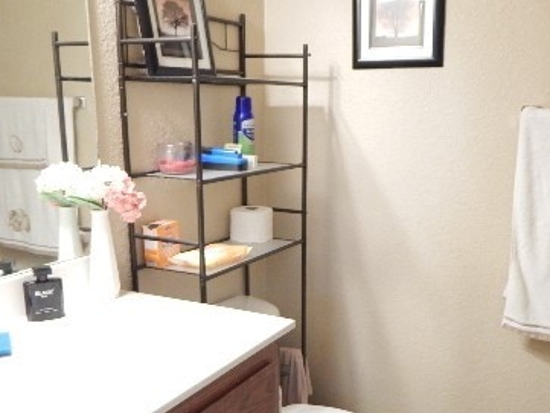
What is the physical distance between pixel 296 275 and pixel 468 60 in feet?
3.15

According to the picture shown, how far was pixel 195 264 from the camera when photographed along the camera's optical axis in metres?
1.77

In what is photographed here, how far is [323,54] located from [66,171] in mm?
974

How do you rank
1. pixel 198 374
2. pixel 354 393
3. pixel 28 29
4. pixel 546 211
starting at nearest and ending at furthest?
pixel 198 374
pixel 28 29
pixel 546 211
pixel 354 393

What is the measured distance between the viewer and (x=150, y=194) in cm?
184

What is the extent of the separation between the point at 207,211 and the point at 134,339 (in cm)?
74

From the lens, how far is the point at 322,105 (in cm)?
217

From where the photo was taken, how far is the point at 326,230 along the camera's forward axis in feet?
7.28

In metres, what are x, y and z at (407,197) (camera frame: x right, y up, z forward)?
(0.44, 0.03, 2.04)

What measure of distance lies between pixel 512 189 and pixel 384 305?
0.59m

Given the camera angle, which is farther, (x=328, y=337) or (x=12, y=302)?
(x=328, y=337)

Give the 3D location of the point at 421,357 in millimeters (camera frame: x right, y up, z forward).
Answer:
(505, -520, 2095)

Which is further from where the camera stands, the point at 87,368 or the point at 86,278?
the point at 86,278

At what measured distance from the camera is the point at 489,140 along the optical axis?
189 centimetres

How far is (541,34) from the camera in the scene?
1.79 metres

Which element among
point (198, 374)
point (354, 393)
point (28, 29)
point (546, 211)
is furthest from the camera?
point (354, 393)

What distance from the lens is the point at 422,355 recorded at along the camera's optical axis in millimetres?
2092

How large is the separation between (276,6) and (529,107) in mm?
923

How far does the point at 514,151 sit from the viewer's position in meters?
1.85

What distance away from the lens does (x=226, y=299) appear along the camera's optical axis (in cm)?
217

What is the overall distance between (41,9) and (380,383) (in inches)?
61.6

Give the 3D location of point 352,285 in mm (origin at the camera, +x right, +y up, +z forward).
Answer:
(277, -282, 2196)

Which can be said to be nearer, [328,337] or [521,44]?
[521,44]
